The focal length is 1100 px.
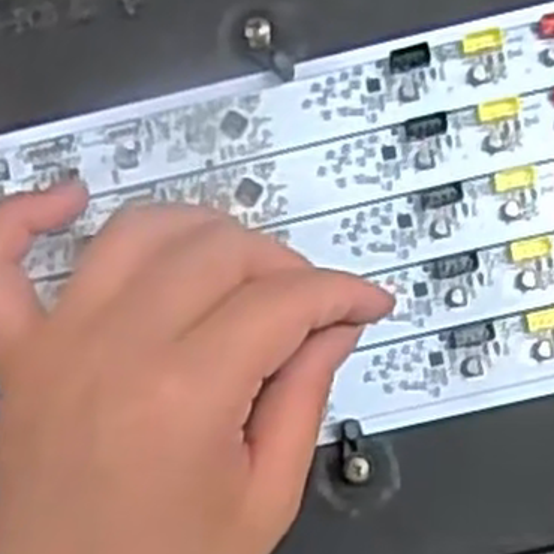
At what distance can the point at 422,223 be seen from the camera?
348 mm

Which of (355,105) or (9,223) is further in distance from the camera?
(355,105)

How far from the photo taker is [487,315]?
342mm

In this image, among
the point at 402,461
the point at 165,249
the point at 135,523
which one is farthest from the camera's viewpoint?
the point at 402,461

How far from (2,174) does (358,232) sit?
0.117m

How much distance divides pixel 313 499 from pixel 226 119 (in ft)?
0.409

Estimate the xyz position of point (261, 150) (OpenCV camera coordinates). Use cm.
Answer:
(-0.5, -4.0, 35.5)

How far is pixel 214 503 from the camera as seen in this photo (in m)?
0.276

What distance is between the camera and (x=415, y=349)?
345 millimetres

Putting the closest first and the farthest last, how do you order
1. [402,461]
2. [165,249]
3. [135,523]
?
[135,523] → [165,249] → [402,461]

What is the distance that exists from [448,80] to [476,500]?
13.3 centimetres

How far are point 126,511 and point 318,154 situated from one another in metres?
0.137

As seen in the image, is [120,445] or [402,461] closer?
[120,445]

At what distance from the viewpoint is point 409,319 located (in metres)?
0.346

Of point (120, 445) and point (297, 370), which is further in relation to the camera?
point (297, 370)

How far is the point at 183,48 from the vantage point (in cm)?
36.1

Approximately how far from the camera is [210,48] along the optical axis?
360mm

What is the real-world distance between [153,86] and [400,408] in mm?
131

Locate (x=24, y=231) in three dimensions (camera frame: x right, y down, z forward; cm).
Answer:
(-7.2, -1.3, 31.4)

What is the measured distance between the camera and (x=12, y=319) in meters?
0.305

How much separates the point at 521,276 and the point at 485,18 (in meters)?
0.082

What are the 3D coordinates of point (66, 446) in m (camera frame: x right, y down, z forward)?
(-0.053, 0.043, 0.278)

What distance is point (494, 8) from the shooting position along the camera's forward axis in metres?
0.352
